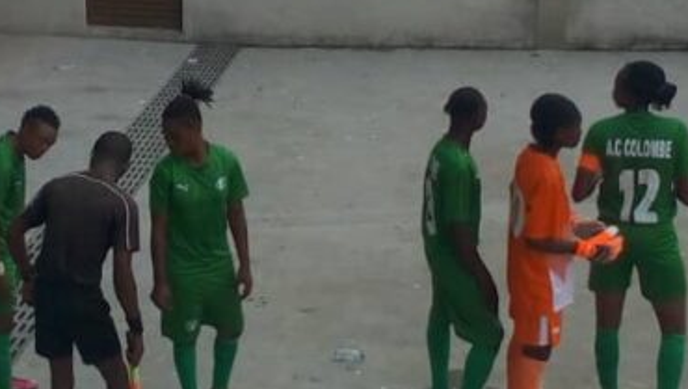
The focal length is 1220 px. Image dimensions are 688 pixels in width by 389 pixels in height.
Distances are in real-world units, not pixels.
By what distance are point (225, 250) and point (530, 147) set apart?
3.99 ft

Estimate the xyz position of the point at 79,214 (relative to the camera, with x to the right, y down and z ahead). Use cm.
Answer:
(-93, 7, 423)

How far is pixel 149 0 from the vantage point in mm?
11848

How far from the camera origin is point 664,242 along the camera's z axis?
15.9ft

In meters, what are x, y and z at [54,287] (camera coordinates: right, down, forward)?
(-1.05, 0.34, 4.35)

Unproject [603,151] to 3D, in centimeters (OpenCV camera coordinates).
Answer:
(98, -16, 480)

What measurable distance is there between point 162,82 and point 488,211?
3.83 metres

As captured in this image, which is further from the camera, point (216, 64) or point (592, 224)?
point (216, 64)

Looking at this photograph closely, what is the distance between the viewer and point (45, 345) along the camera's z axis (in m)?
4.45

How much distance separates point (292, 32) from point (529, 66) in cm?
225

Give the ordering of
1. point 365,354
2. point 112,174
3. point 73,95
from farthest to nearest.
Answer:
point 73,95
point 365,354
point 112,174

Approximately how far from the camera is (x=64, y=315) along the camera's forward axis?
14.4ft

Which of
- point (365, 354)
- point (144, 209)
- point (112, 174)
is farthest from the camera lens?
point (144, 209)

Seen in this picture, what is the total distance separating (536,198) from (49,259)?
70.0 inches

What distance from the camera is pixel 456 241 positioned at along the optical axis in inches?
183

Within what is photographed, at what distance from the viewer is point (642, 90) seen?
4696mm

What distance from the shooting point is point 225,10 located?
11.7m

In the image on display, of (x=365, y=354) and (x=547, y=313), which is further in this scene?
(x=365, y=354)

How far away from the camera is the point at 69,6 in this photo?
11.9 meters

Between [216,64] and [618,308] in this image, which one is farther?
[216,64]

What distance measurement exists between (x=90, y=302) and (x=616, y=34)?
7.95m

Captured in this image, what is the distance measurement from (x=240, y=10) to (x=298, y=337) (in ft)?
20.5

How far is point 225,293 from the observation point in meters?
4.79
